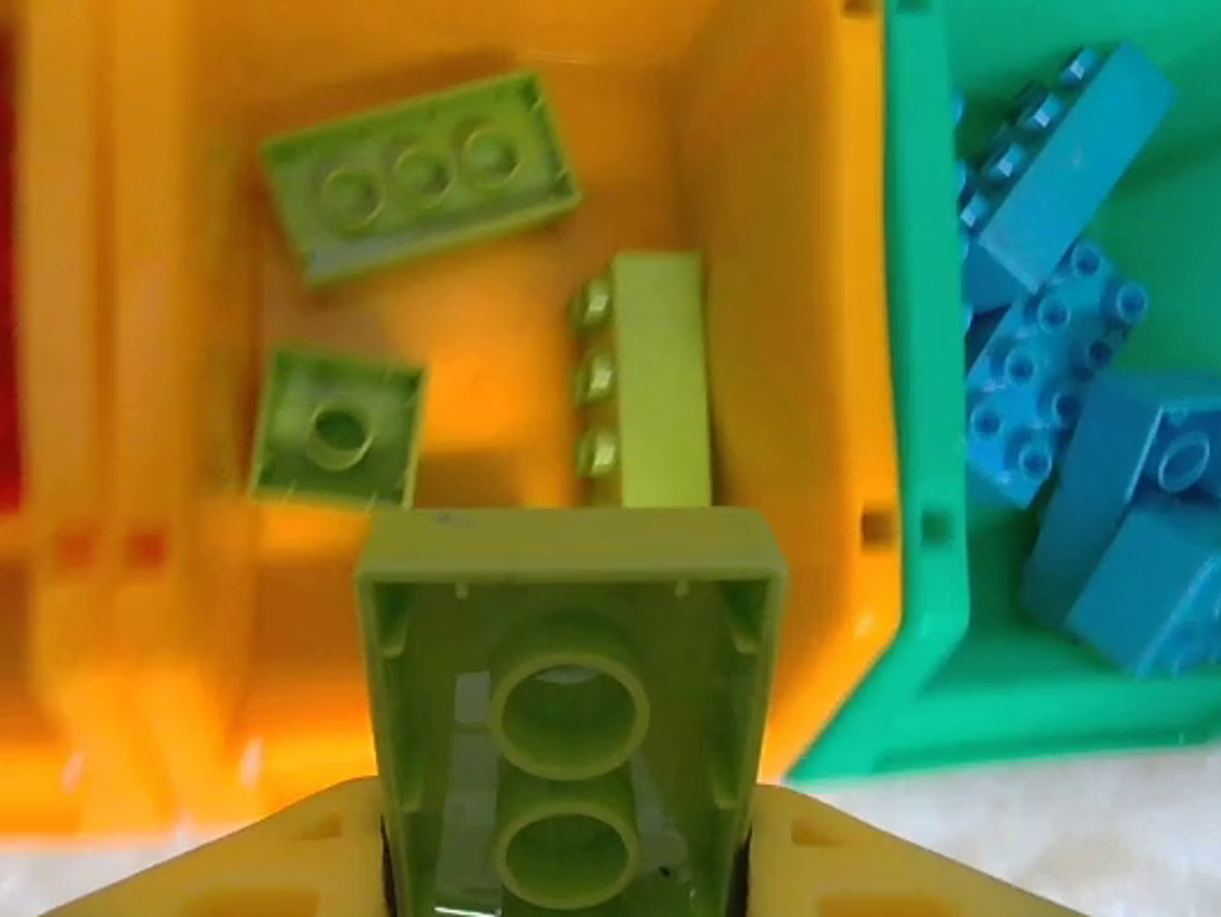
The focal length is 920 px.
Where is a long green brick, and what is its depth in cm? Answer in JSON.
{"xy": [432, 172], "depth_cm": 20.3}
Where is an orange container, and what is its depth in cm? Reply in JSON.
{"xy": [706, 66], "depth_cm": 20.4}
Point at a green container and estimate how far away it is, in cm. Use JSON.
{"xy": [1212, 217], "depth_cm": 22.3}
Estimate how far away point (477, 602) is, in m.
0.071
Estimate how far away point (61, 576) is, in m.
0.125
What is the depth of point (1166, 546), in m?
0.194
